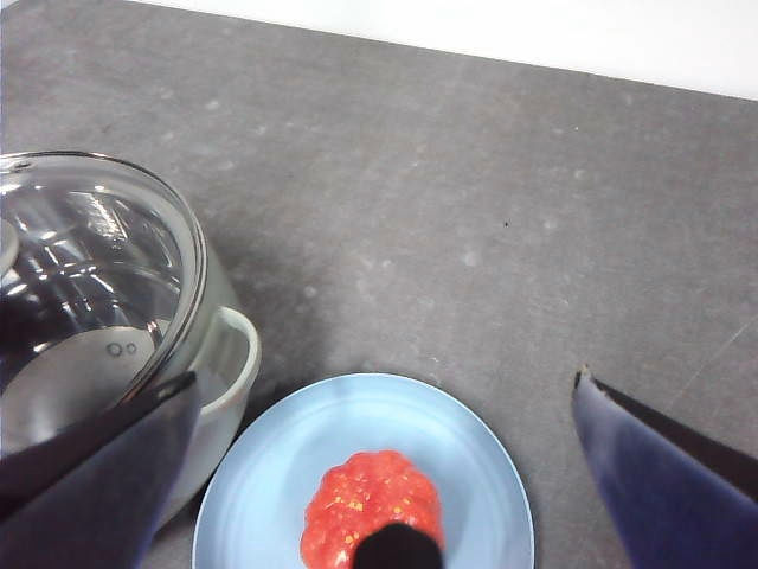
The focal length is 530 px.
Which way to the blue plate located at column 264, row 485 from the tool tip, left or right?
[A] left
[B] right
[A] left
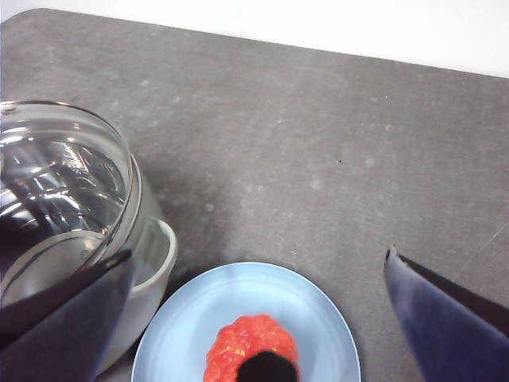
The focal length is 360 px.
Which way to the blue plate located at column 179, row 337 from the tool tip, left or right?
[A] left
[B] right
[A] left
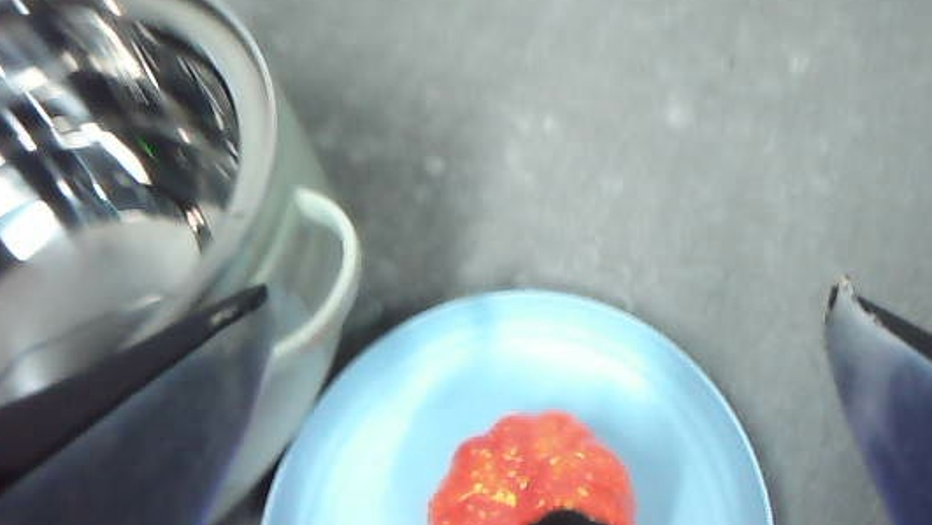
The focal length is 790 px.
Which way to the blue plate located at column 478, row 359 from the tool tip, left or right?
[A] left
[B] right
[A] left
